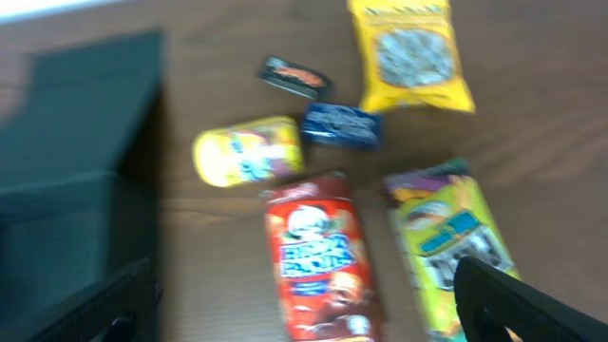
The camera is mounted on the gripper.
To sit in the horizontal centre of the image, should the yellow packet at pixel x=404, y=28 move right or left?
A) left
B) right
A

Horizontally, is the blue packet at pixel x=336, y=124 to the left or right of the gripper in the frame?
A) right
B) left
A

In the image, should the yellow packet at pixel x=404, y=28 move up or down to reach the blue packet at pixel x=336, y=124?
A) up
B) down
B

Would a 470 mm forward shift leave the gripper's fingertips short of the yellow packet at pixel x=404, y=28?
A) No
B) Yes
A

